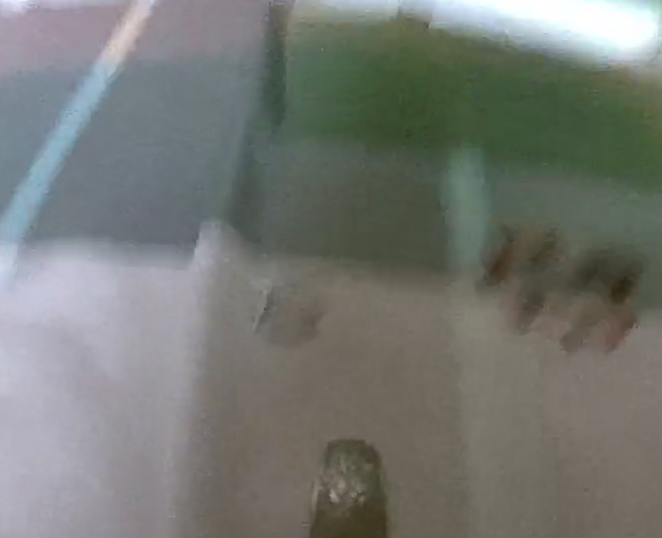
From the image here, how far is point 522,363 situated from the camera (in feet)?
0.69

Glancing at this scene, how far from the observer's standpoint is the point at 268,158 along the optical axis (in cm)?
27.5

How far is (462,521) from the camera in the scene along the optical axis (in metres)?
0.17

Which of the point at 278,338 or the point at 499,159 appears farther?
the point at 499,159

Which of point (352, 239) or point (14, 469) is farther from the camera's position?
point (352, 239)

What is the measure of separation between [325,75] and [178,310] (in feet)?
0.40

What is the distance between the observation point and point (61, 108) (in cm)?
30.2

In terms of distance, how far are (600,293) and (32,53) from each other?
1.149 feet

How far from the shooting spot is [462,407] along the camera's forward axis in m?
0.20

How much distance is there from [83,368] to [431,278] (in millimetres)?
130

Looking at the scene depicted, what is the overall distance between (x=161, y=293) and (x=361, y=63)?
0.13 m

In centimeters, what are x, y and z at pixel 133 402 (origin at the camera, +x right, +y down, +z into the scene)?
(-6.2, 4.0, 18.5)

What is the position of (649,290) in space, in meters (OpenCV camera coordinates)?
(0.137, 0.004, 0.245)

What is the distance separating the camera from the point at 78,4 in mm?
405

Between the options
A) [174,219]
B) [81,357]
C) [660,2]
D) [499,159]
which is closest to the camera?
[81,357]

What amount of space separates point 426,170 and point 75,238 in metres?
0.15

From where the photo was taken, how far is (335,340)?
0.21 metres

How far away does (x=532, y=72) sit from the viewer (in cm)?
25.1

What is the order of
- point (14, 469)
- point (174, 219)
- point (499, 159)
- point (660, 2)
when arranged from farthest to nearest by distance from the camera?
1. point (660, 2)
2. point (499, 159)
3. point (174, 219)
4. point (14, 469)

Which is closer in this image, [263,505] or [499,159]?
[263,505]

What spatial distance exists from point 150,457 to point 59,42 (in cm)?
30.4

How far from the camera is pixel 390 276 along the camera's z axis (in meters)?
0.23

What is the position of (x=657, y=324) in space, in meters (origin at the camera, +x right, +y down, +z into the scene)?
(0.134, 0.018, 0.231)
